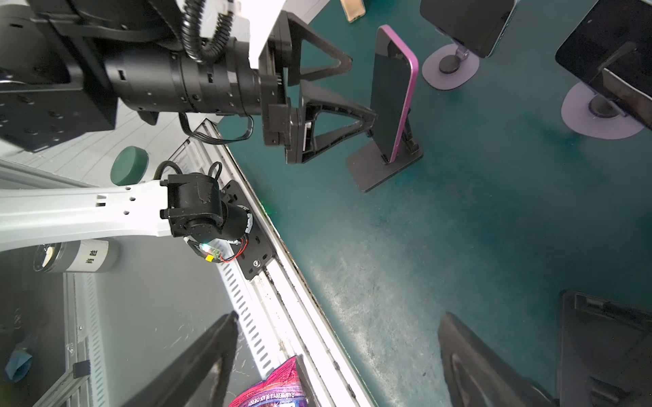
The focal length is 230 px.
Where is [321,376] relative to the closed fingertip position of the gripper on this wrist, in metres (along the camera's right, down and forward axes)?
(-0.023, 0.194, 0.236)

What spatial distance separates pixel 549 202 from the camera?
28.8 cm

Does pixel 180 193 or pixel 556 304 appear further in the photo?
pixel 180 193

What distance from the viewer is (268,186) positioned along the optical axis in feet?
1.52

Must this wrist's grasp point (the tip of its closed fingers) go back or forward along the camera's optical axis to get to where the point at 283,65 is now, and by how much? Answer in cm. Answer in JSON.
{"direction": "forward", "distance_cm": 11.2}

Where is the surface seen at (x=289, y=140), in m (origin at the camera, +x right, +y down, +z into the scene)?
(-0.040, -0.043, 0.193)

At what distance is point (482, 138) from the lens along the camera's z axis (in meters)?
0.34

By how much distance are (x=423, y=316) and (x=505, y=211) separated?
169 mm

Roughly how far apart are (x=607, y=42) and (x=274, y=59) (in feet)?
1.12

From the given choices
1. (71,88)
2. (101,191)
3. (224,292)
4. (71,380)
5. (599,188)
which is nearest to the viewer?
(71,88)

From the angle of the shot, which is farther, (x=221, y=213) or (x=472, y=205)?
(x=221, y=213)

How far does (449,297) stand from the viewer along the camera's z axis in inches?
11.72

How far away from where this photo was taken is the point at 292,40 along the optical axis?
24.0 centimetres

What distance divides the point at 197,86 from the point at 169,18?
0.04 meters

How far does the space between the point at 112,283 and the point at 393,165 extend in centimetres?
69.9

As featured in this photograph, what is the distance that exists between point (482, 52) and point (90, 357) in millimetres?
919

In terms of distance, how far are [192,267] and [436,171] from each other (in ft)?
1.64

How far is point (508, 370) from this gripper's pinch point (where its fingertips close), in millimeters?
58

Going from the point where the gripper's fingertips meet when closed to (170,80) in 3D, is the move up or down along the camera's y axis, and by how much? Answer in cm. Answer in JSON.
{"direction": "up", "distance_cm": 13.3}

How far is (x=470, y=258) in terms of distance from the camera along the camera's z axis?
30.1 cm

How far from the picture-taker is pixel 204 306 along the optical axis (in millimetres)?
434

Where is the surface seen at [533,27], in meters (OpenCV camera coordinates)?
(0.306, -0.247, 0.359)

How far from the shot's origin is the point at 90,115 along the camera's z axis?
16.2 cm

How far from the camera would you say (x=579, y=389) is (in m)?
0.23

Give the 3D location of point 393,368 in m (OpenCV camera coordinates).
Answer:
(0.072, 0.210, 0.297)

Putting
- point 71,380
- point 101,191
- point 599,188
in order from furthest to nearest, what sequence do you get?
point 71,380
point 101,191
point 599,188

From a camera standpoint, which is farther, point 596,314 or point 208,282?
point 208,282
